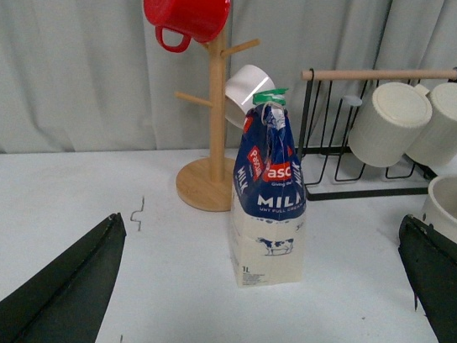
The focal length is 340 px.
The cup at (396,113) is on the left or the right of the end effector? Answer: Should be right.
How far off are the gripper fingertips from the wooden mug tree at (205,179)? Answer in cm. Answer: The wooden mug tree at (205,179) is 42.1 cm away.
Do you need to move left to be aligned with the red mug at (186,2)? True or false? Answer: True.
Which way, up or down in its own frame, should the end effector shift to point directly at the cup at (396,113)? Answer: In the gripper's own frame, pointing straight at the cup at (396,113) requires the gripper to move down.
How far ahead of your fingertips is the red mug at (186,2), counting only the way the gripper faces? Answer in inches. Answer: I'd say 11.0 in.
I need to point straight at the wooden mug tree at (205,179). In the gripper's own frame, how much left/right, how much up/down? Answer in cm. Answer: The alignment correction needed for the wooden mug tree at (205,179) in the tool frame is 3.9 cm left and 23.5 cm down.
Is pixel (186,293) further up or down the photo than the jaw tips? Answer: In the photo, pixel (186,293) appears further down.
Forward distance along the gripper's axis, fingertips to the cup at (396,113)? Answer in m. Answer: Close to 0.301 m.
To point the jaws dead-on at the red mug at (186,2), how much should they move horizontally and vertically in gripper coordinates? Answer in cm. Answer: To line the gripper up with the red mug at (186,2) in its own frame, it should move 4.6 cm left and 2.8 cm up.
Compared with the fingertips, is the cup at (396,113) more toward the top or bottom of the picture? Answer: The cup at (396,113) is closer to the top edge than the fingertips.
